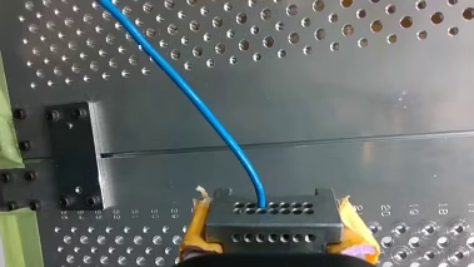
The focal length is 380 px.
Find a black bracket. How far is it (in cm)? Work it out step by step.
Position in the image: (69, 117)
Edge pixels: (68, 105), (82, 209)
Size in the image = sqrt((82 - 68)**2 + (209 - 105)**2) = 105 px
Real size ~ 9.7 cm
Depth = focal length * real size / size in the image = 380 * 9.7 / 105 = 35.1 cm
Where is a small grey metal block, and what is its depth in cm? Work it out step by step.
Position in the image: (297, 226)
Edge pixels: (206, 221), (340, 221)
Size in the image = 340 - 206 = 134 px
Real size ~ 3.9 cm
Depth = focal length * real size / size in the image = 380 * 3.9 / 134 = 11.1 cm
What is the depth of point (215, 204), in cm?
11.8
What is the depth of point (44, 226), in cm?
37.7
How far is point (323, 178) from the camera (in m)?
0.297
